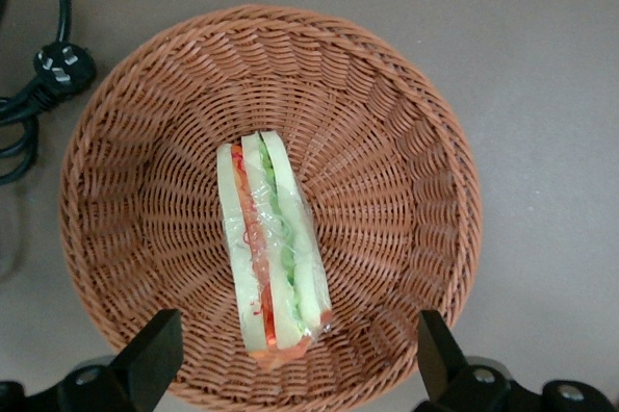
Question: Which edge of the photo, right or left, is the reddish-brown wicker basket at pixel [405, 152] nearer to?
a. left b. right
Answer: b

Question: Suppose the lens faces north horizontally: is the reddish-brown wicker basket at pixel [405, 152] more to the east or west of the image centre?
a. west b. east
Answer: b

